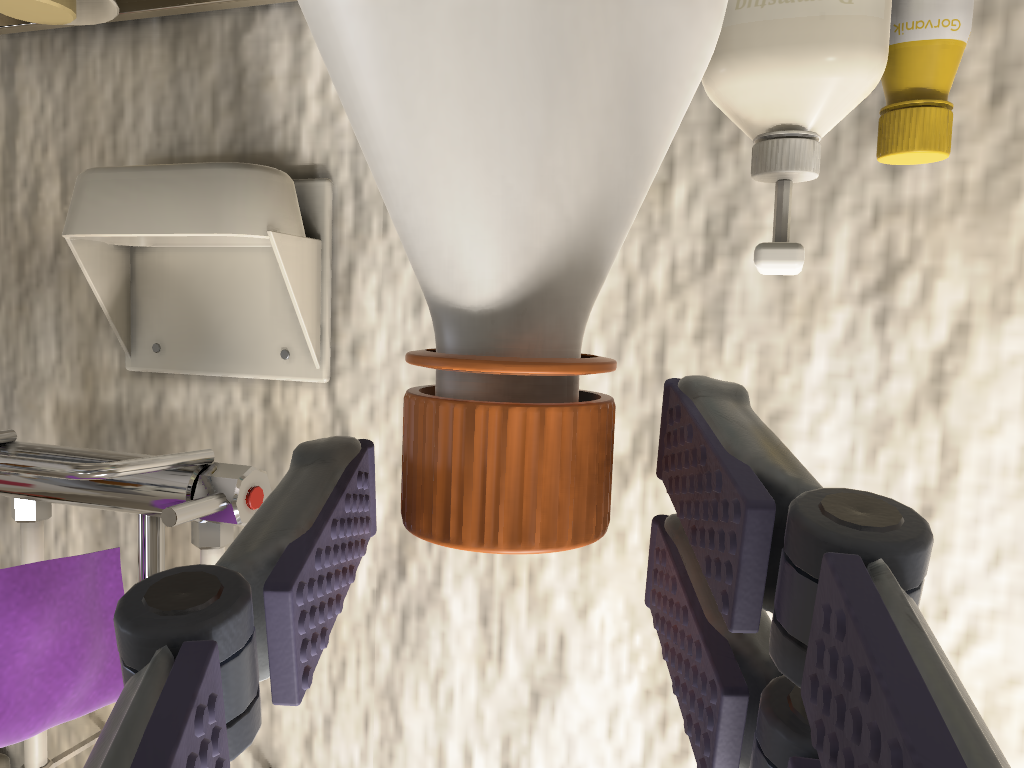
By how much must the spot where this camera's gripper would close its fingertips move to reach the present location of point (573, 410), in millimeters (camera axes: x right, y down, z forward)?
(9, -21, -12)

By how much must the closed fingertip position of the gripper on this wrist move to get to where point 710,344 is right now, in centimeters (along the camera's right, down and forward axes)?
(12.6, -5.0, 38.3)

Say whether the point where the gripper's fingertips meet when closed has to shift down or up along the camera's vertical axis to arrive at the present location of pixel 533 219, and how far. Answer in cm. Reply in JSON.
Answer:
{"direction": "up", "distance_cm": 4.7}

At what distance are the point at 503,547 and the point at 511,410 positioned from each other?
0.065ft

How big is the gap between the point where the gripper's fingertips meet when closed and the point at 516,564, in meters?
0.447

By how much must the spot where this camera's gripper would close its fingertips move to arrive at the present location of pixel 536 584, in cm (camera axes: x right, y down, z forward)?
(1.7, 11.5, 43.1)

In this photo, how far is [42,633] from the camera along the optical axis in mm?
487

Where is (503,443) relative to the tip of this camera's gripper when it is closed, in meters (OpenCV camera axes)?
(-0.001, -0.016, -0.014)

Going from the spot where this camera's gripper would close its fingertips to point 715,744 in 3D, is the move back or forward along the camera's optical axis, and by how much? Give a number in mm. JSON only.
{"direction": "back", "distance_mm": 25}

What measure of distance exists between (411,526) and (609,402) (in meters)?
0.036

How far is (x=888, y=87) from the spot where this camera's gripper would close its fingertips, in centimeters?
38.2

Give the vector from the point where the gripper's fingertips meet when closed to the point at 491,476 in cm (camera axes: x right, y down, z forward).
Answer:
(-0.3, -1.1, -1.3)

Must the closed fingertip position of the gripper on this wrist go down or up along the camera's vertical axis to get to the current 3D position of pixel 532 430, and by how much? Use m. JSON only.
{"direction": "up", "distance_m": 0.018}

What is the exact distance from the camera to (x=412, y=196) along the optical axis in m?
0.110

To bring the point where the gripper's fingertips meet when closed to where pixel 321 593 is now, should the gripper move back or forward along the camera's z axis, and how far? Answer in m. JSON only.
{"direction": "back", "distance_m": 0.019}

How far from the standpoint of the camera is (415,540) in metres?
0.588

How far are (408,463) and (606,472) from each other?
31 millimetres

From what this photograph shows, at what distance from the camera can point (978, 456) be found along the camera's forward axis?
0.466 meters

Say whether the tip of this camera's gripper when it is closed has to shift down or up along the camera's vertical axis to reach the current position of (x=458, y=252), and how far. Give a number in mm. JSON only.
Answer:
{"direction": "up", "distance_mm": 43}

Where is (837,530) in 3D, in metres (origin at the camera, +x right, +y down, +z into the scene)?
(0.034, 0.015, 0.085)
